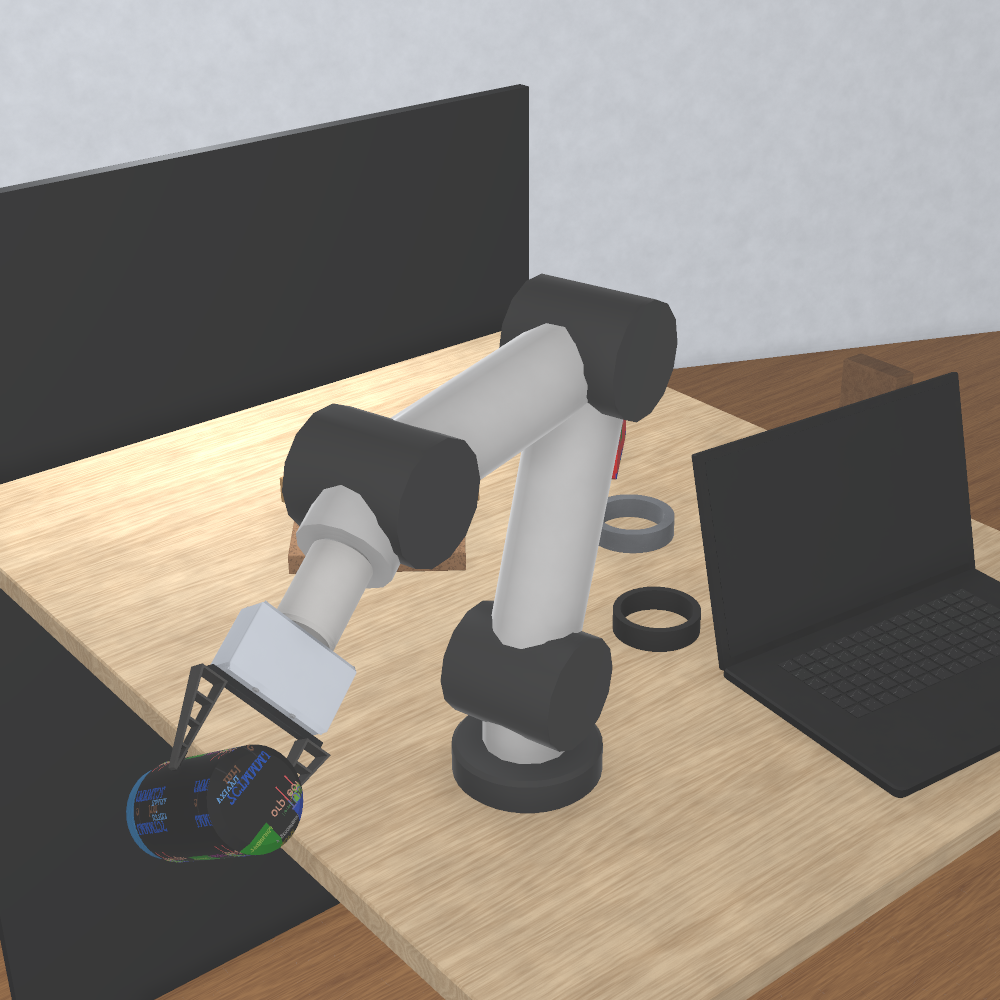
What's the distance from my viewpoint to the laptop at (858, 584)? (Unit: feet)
Roughly 5.6 feet.
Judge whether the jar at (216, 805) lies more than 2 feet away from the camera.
Yes.
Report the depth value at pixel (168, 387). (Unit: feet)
Roughly 7.0 feet.
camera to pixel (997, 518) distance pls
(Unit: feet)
Roughly 12.7 feet.
